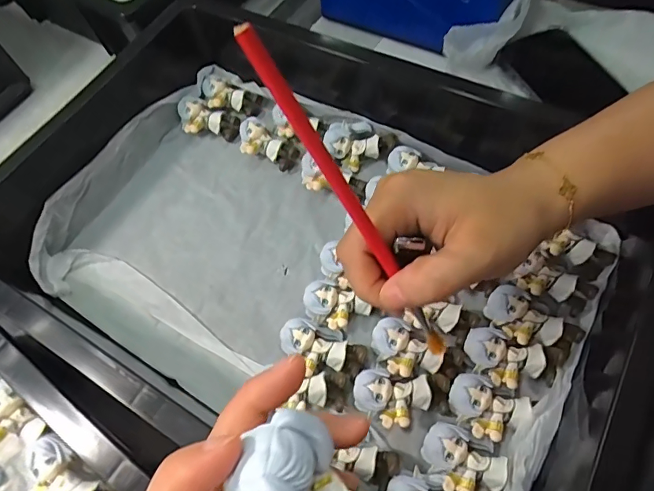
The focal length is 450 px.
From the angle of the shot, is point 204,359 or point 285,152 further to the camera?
point 285,152

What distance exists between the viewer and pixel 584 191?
213mm

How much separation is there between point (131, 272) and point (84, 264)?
0.148 ft

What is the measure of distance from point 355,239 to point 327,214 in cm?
20.1

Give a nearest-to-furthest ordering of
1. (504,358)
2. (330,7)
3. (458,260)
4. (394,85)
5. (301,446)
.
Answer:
(301,446), (458,260), (504,358), (394,85), (330,7)

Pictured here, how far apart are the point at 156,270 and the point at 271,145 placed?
0.15m

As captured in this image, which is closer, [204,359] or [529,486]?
[529,486]

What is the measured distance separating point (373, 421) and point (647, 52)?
441 mm

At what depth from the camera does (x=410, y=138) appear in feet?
1.27

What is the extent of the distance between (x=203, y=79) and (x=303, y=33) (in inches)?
4.85

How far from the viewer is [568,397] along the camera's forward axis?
11.12 inches

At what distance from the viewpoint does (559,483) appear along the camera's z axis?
0.26 m

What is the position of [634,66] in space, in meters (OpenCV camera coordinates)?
(0.308, -0.179, 0.448)

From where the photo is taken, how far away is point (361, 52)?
13.86 inches

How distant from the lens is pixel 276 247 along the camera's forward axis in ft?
1.24

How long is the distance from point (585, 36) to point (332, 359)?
39.6 centimetres

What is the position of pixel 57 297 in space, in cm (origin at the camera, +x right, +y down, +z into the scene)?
(-22.4, 4.4, 37.2)

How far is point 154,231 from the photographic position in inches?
15.87

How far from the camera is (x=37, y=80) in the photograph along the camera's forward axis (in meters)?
0.51

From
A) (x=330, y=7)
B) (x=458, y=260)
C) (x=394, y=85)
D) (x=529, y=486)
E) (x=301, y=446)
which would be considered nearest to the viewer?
(x=301, y=446)

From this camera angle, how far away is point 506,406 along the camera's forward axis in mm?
285

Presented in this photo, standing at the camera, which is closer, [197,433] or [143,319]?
[197,433]

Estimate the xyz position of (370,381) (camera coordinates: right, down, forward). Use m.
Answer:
(0.029, 0.090, 0.296)
